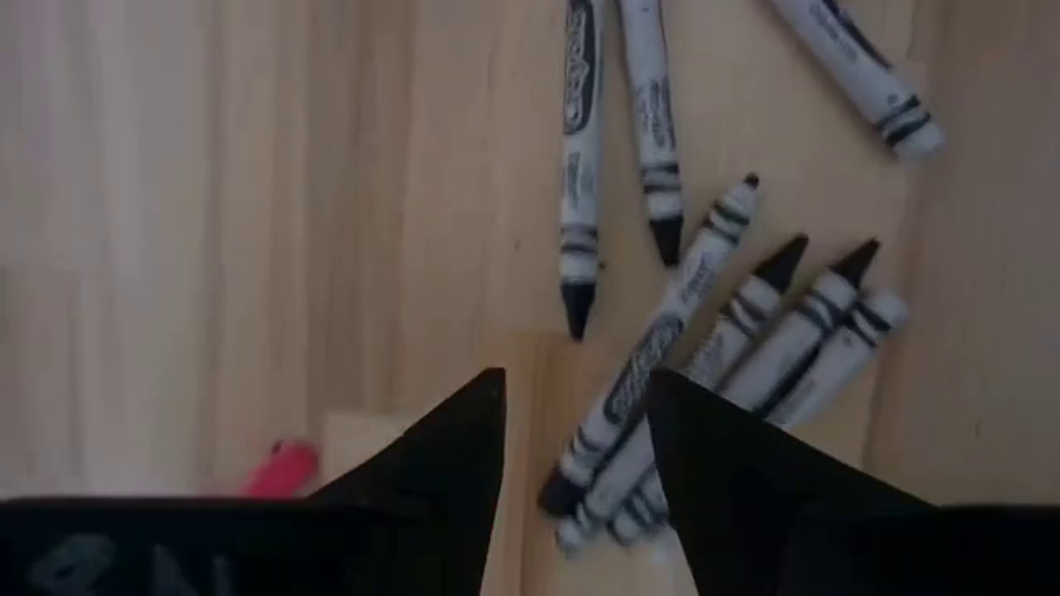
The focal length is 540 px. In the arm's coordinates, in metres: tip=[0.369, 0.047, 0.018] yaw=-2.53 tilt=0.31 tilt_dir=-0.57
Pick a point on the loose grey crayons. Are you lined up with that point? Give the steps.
Loose grey crayons: at (721, 343)
Where the gripper would land: (586, 377)
Gap right in the image: about 0.030 m
Gap up in the image: about 0.010 m
Image right, in the arm's axes = (cos(yaw), sin(yaw)) = (cos(-2.53), sin(-2.53)) = (-0.819, -0.574)
Image up, in the arm's axes = (-sin(yaw), cos(yaw)) = (0.574, -0.819)
Move = gap right * image right + gap up * image up = 0.030 * (-0.819, -0.574) + 0.010 * (0.574, -0.819) = (-0.019, -0.025) m
Goal = tip + move = (0.369, 0.047) + (-0.019, -0.025) = (0.350, 0.022) m
Distance to move = sqrt((-0.019)^2 + (-0.025)^2) = 0.031 m
Lined up (within 0.02 m)? 0.031 >= 0.02, so no
